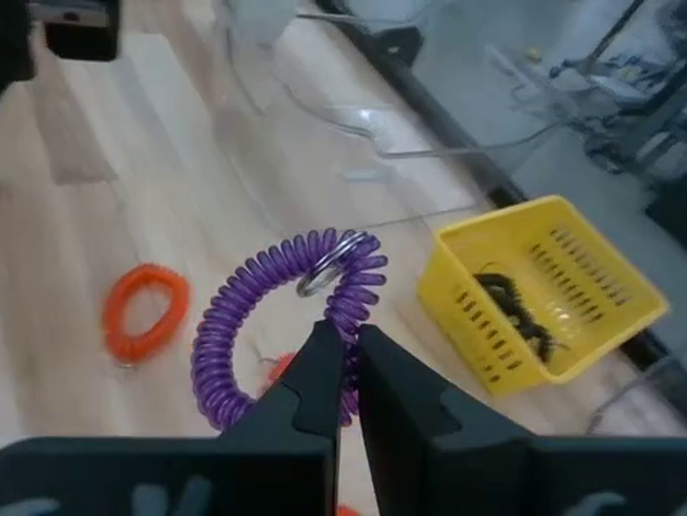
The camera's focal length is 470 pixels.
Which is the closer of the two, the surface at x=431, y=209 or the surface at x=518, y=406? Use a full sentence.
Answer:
In the depth comparison of the surface at x=431, y=209 and the surface at x=518, y=406, the closer one is the surface at x=518, y=406.
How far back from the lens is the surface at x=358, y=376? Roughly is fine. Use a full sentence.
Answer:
The surface at x=358, y=376 sits 94 millimeters from the camera.
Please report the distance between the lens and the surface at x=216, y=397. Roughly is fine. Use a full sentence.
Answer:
From the lens, the surface at x=216, y=397 is about 105 millimeters away.
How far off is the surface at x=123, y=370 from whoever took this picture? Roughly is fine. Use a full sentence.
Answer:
Judging by eye, the surface at x=123, y=370 is 231 millimeters from the camera.
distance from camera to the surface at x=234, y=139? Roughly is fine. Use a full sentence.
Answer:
From the viewpoint of this photo, the surface at x=234, y=139 is 374 millimeters away.
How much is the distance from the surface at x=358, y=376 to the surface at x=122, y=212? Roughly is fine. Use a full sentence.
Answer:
Measured point to point, the surface at x=358, y=376 and the surface at x=122, y=212 are 251 millimeters apart.
